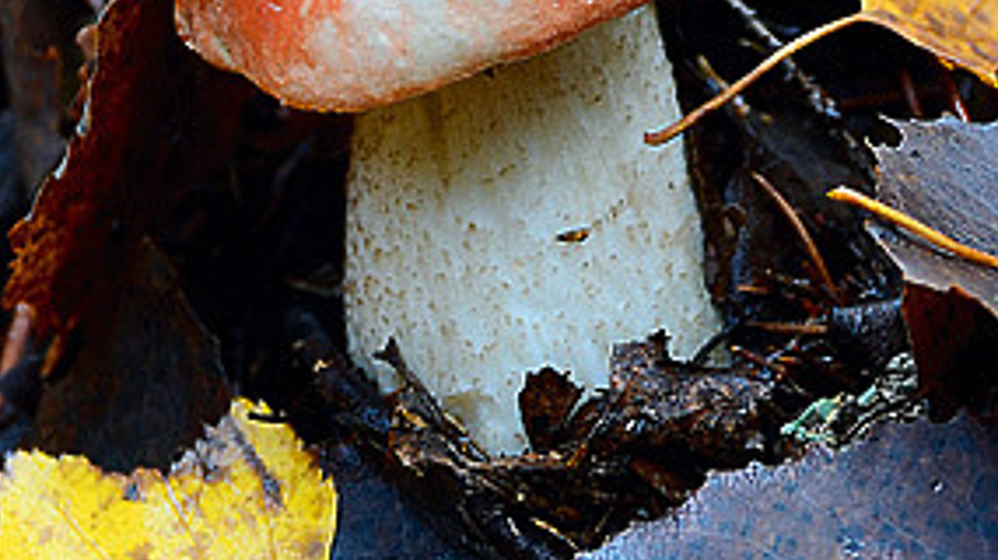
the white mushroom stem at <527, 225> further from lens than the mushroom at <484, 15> yes
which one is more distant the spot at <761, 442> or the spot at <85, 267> the spot at <85, 267>
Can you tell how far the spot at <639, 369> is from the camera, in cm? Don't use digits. twenty centimetres
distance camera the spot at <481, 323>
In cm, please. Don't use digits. twenty-one centimetres
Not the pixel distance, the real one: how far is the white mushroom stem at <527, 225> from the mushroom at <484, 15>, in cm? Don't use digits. four centimetres
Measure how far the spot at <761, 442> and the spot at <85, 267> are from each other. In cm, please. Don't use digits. eight centimetres
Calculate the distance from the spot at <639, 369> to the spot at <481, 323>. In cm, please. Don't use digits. two centimetres
